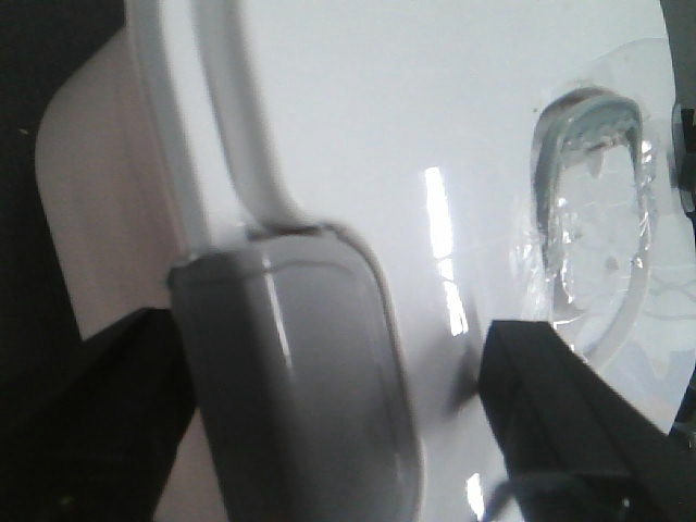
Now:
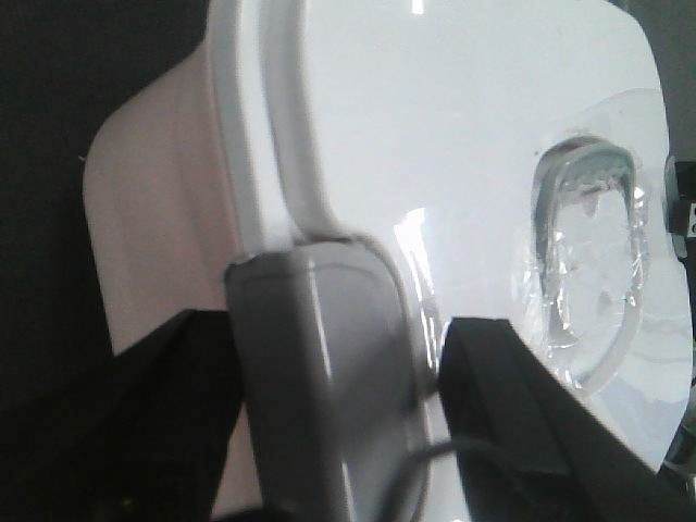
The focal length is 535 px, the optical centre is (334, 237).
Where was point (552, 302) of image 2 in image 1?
[556, 275]
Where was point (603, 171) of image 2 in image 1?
[608, 125]
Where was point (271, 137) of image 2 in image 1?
[213, 111]
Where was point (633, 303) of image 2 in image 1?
[640, 266]
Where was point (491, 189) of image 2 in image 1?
[484, 156]
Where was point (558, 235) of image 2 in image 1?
[561, 201]
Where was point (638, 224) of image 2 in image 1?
[646, 181]
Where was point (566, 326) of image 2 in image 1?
[570, 300]
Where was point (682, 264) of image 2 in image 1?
[689, 220]
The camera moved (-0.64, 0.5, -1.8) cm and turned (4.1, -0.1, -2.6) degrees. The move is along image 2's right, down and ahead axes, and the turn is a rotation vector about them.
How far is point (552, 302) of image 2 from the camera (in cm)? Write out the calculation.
In image 1: (556, 275)
Lens distortion: small
Without the rotation = (556, 275) rotated by (-4.1, 0.1, 2.6) degrees = (556, 324)
Shift in y = 324 - 302 = 22 px
Pixels from centre = 324 - 237 = 87 px
Depth = (focal length * move down - pixels from centre * move ahead) / shift = (535 * 0.5 - 87 * (-1.8)) / 22 = (267.5 - (-156.6)) / 22 = 424.1 / 22 = 19.3 cm
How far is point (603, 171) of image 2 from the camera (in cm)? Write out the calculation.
In image 1: (608, 125)
Lens distortion: small
Without the rotation = (608, 125) rotated by (-4.1, 0.1, 2.6) degrees = (610, 177)
Shift in x = 610 - 603 = 7 px, too small to triangulate
Depth by eye ~ 22.6 cm
